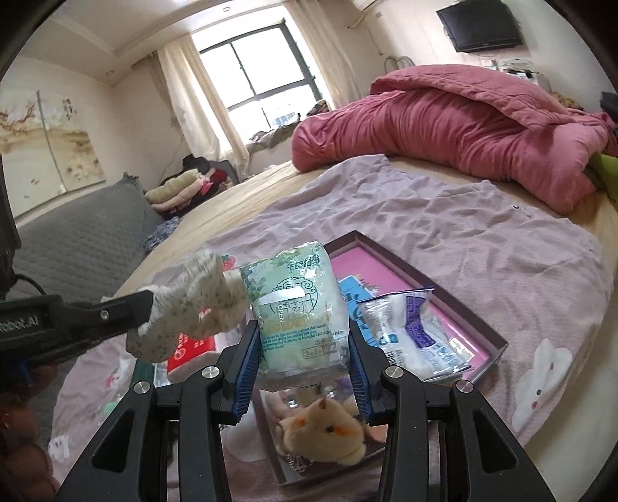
line length the surface at (441, 139) to the surface at (300, 238):
18.3 inches.
lens-to-surface at (196, 243) distance:
33.9 inches.
depth at the surface at (224, 234):
27.9 inches.
